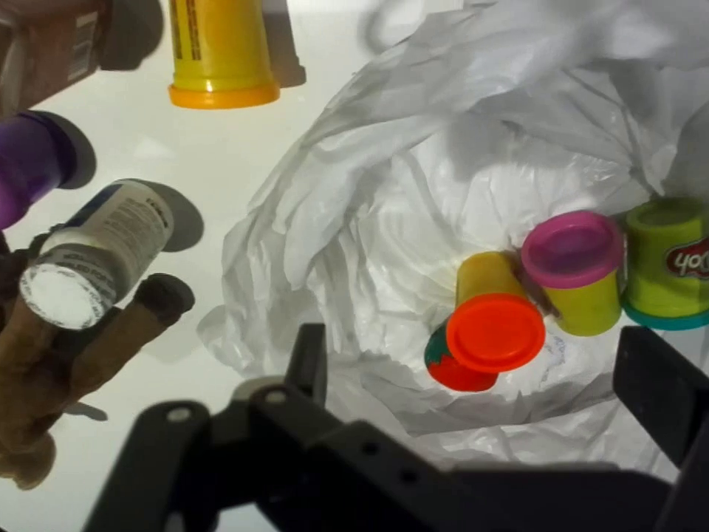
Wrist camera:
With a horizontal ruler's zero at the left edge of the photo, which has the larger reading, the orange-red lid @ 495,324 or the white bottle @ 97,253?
The orange-red lid
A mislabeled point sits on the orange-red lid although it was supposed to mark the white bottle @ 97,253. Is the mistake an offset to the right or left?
Right
